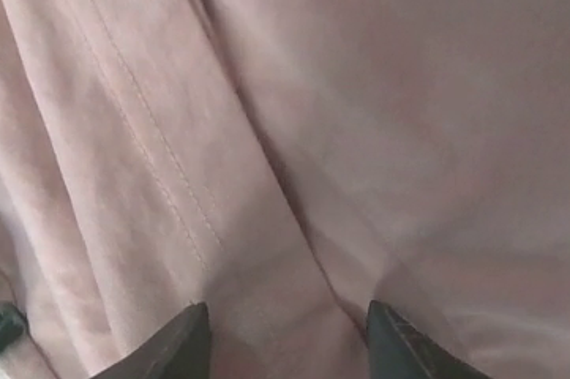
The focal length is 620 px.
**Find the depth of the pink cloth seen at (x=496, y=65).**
~0.119 m

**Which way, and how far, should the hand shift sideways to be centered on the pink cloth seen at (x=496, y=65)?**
right 0.040 m

